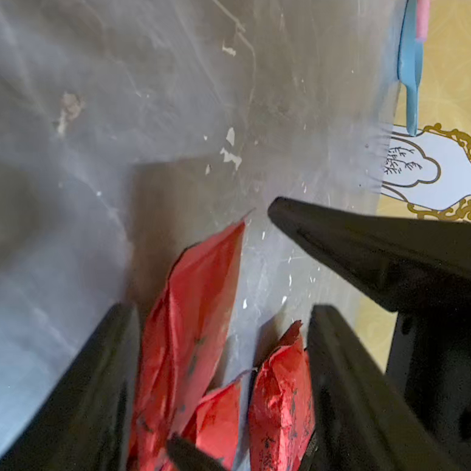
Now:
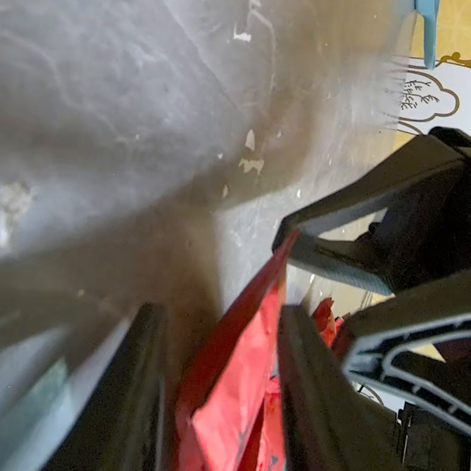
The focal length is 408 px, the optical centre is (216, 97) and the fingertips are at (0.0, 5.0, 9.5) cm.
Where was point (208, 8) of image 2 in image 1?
[204, 22]
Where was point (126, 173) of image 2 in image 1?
[138, 119]
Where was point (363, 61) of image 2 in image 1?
[340, 110]
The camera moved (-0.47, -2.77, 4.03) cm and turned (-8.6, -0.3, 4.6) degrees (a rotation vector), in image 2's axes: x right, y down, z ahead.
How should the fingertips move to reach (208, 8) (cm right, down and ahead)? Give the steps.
Same point in image 1: (204, 22)
Lens distortion: small
With the camera's turn undone = (204, 22) rotated by (8.6, 0.3, -4.6) degrees = (197, -42)
Shift in y = -42 - 8 = -50 px
Pixels from centre = -42 - 97 = -139 px
Depth = (focal length × move down - pixels from centre × move ahead) / shift = (408 × (-2.77) - (-139) × 4.03) / (-50) = (-1130.16 - (-560.17)) / (-50) = -569.99 / (-50) = 11.4 cm
Right of the camera ≈ -0.2 cm
Down from the camera ≈ -2.3 cm
Offset = (right, down, depth) - fingertips = (-0.2, -2.3, 11.4) - (0.0, 5.0, 9.5) = (-0.2, -7.3, 1.9) cm
Between the fingers? no
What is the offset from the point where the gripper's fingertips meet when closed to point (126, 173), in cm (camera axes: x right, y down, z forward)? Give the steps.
Same point in image 1: (138, 119)
Lens distortion: small
With the camera's turn undone = (138, 119) rotated by (8.6, 0.3, -4.6) degrees = (140, 64)
Shift in y = 64 - 173 = -109 px
Pixels from centre = 64 - 97 = -33 px
Depth = (focal length × move down - pixels from centre × move ahead) / shift = (408 × (-2.77) - (-33) × 4.03) / (-109) = (-1130.16 - (-132.99)) / (-109) = -997.17 / (-109) = 9.1 cm
Right of the camera = (x - centre x) × depth / focal length = (126 - 216) × 9.1 / 408 = -2.0 cm
Down from the camera = (y - centre y) × depth / focal length = (173 - 97) × 9.1 / 408 = 1.7 cm
Offset = (right, down, depth) - fingertips = (-2.0, 1.7, 9.1) - (0.0, 5.0, 9.5) = (-2.0, -3.3, -0.4) cm
Between the fingers? no
